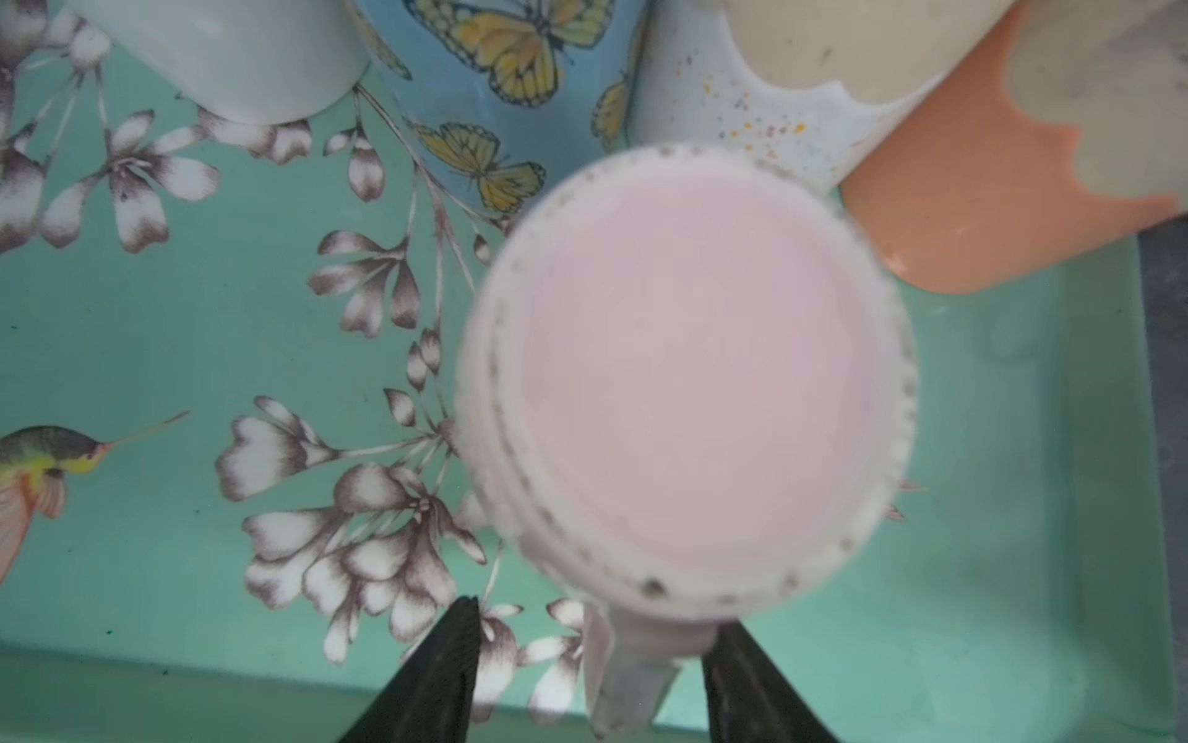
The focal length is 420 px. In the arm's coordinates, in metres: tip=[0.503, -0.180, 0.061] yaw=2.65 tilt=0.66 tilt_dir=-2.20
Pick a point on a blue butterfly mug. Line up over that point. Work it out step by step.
Blue butterfly mug: pixel (509, 78)
Going straight down, the gripper lands at: (590, 611)
Gap right in the image ≈ -0.019 m
Gap up in the image ≈ 0.114 m
Image right, in the arm's axes = (cos(yaw), sin(yaw)) = (cos(2.65), sin(2.65)) = (-0.882, 0.472)
Image up, in the arm's axes = (-sin(yaw), cos(yaw)) = (-0.472, -0.882)
Move = gap right · image right + gap up · image up = -0.019 · (-0.882, 0.472) + 0.114 · (-0.472, -0.882) = (-0.037, -0.110) m
New position = tip + move = (0.503, -0.180) + (-0.037, -0.110) = (0.466, -0.290) m
Length of the move = √((-0.037)² + (-0.110)²) = 0.116 m
Lined up to begin with (within 0.02 m)? 0.116 ≥ 0.02, so no
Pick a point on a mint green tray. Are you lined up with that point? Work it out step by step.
Mint green tray: pixel (992, 630)
Going straight down, the gripper lands at: (590, 611)
Gap right in the image ≈ 0.152 m
Gap up in the image ≈ -0.027 m
Image right, in the arm's axes = (cos(yaw), sin(yaw)) = (cos(2.65), sin(2.65)) = (-0.882, 0.472)
Image up, in the arm's axes = (-sin(yaw), cos(yaw)) = (-0.472, -0.882)
Move = gap right · image right + gap up · image up = 0.152 · (-0.882, 0.472) + (-0.027) · (-0.472, -0.882) = (-0.121, 0.096) m
New position = tip + move = (0.503, -0.180) + (-0.121, 0.096) = (0.382, -0.084) m
Length of the move = √((-0.121)² + 0.096²) = 0.154 m
Lined up (within 0.02 m)? 0.154 ≥ 0.02, so no
